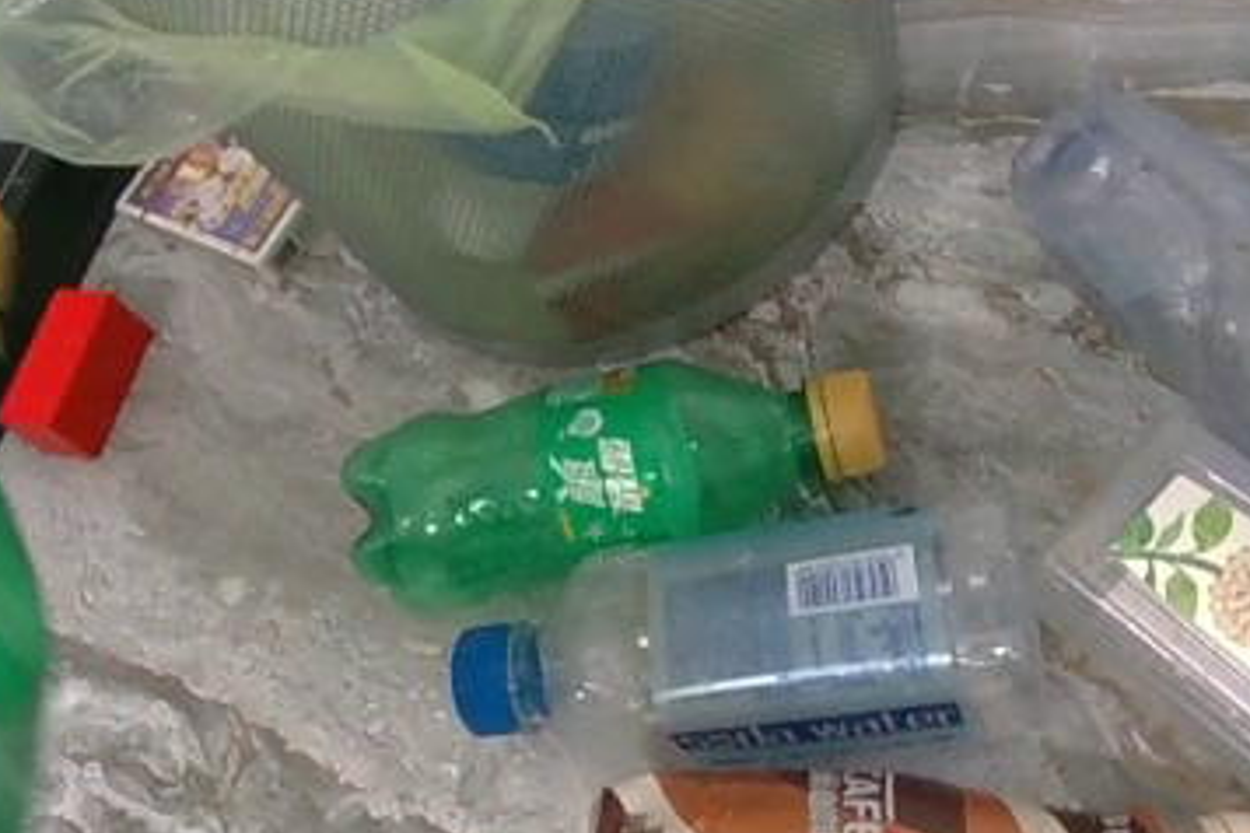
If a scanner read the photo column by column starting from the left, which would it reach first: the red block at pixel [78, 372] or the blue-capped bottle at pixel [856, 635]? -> The red block
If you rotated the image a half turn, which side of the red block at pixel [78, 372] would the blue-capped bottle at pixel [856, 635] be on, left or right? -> Left
